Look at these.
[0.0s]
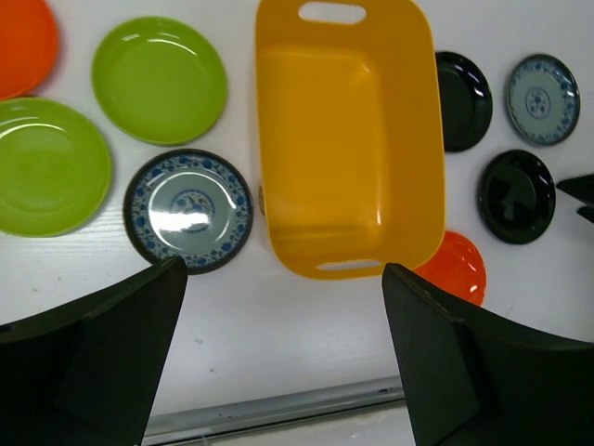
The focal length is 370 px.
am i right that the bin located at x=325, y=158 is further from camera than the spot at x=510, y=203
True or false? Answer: False
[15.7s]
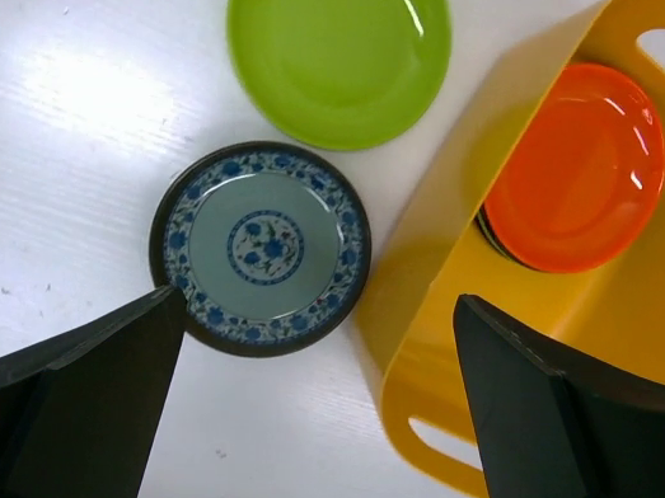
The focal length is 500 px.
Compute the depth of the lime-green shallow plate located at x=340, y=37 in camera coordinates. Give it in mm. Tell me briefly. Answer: 333mm.
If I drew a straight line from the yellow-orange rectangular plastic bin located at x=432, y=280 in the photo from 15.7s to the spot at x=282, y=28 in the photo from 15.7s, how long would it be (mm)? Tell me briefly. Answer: Best guess: 192mm.
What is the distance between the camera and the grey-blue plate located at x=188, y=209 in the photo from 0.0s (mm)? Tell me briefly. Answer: Roughly 444mm from the viewpoint.
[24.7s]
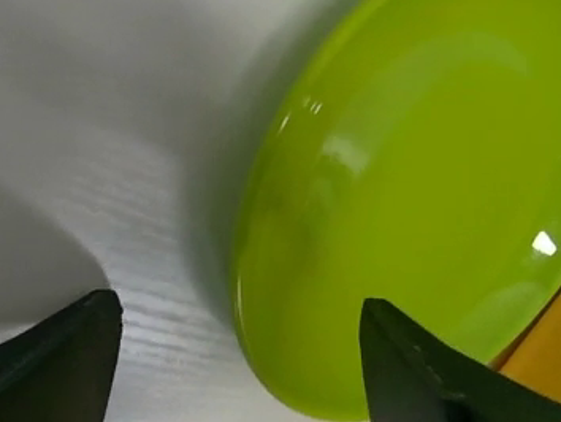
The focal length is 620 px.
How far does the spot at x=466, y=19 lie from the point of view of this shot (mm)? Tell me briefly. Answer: About 159mm from the camera.
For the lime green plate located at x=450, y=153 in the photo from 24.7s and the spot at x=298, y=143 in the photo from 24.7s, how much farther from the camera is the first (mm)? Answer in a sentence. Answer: It's 36mm farther away.
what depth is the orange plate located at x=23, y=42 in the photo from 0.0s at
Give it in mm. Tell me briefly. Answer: 396mm from the camera.
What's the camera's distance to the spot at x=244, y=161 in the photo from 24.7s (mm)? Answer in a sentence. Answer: The depth is 150mm.
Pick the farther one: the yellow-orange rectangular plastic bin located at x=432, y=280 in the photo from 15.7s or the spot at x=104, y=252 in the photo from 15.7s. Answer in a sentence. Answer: It would be the spot at x=104, y=252 in the photo from 15.7s.
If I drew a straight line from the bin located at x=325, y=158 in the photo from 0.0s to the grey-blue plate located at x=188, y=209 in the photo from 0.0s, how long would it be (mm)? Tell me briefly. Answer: 191mm or so.
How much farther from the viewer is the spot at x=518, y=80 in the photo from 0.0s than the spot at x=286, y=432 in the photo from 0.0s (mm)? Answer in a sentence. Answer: The gap is 111mm.
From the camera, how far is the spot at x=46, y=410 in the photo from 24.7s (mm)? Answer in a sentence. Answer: The spot at x=46, y=410 in the photo from 24.7s sits about 101mm away.
